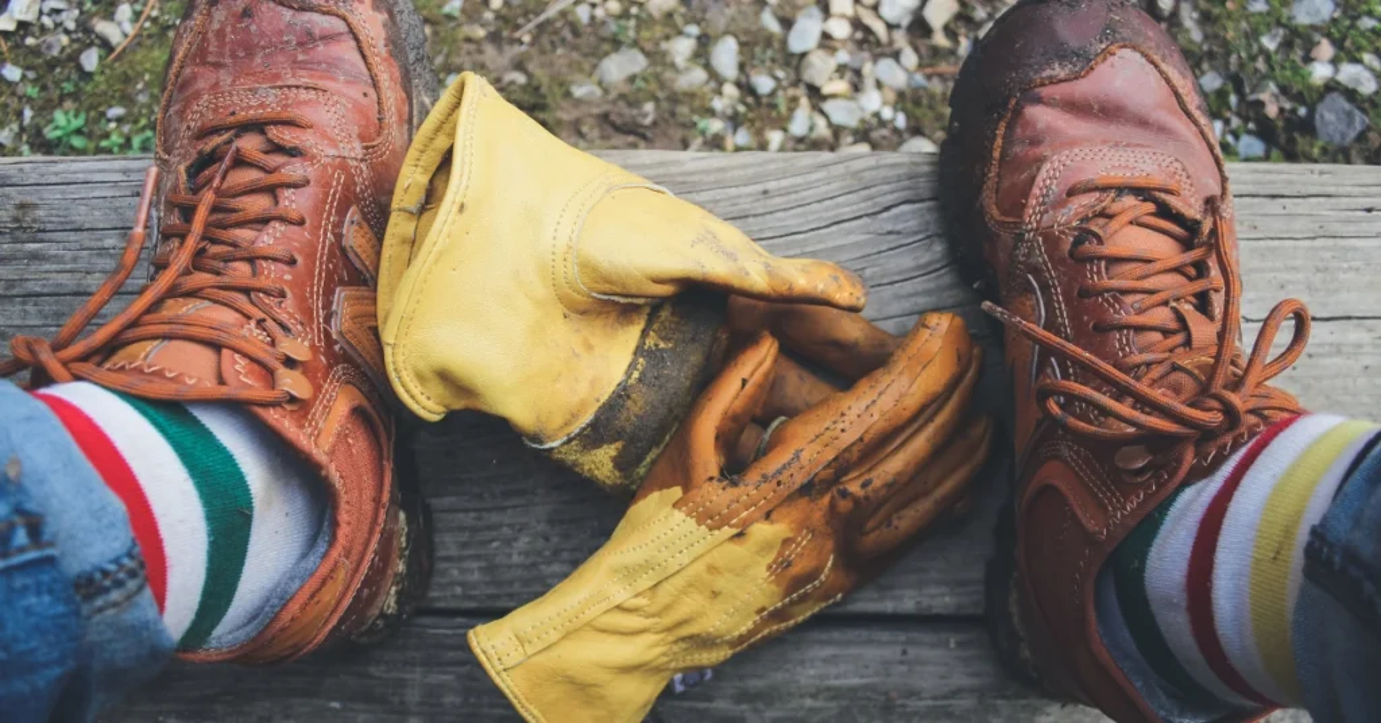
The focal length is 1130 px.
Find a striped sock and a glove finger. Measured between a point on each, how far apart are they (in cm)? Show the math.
Striped sock: at (204, 506), depth ~ 38.9 cm
Glove finger: at (695, 256), depth ~ 42.5 cm
Difference across the image ~ 19.1 cm
Depth difference = 42.5 - 38.9 = 3.6 cm
Distance = sqrt(difference across the image**2 + depth difference**2) = sqrt(19.1**2 + 3.6**2) = 19.4 cm
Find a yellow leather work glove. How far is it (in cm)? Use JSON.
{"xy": [561, 289], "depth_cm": 41.8}
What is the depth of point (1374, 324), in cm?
53.2
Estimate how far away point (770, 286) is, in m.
0.439
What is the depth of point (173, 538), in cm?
37.4
